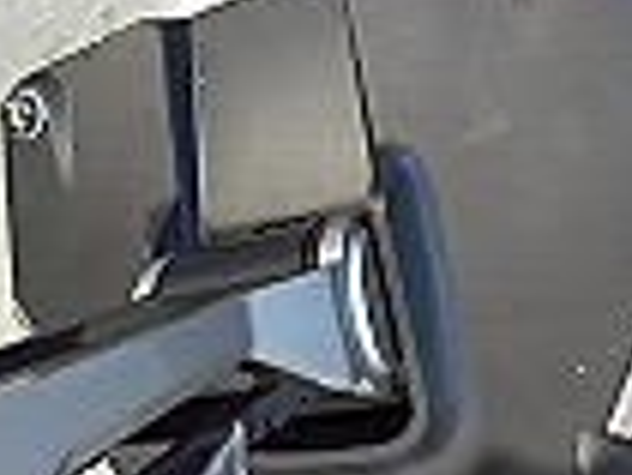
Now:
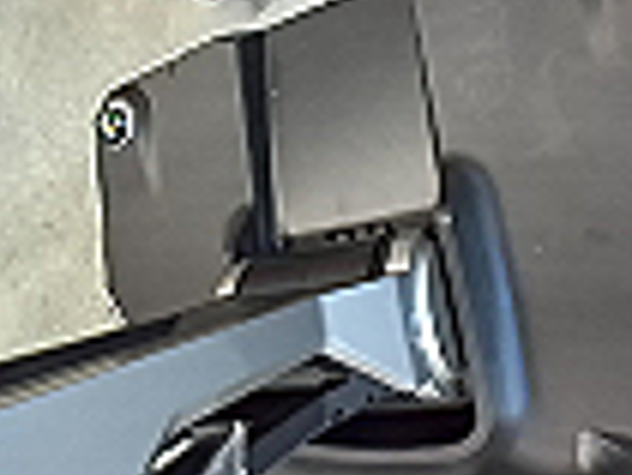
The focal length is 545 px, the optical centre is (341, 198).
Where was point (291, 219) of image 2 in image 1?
[218, 212]
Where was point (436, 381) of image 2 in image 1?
[370, 375]
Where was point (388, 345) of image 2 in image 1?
[321, 344]
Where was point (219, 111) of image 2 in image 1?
[140, 99]
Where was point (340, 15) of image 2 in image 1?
[269, 2]
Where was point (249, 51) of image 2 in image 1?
[174, 38]
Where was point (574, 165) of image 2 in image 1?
[506, 151]
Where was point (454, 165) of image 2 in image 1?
[388, 153]
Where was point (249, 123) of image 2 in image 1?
[173, 112]
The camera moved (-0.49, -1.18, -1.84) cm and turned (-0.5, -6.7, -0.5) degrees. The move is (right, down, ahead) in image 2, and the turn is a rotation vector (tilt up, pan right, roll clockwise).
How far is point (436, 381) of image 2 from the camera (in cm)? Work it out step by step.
In image 1: (370, 375)
Lens distortion: small
With the camera's turn undone = (370, 375) rotated by (0.5, 6.7, 0.5) degrees = (433, 373)
Parallax in y = 373 − 381 = -8 px, too small to triangulate
Depth by eye ≈ 37.4 cm
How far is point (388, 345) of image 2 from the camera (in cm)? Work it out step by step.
In image 1: (321, 344)
Lens distortion: small
With the camera's turn undone = (321, 344) rotated by (0.5, 6.7, 0.5) degrees = (384, 339)
Parallax in y = 339 − 345 = -6 px, too small to triangulate
Depth by eye ≈ 34.2 cm
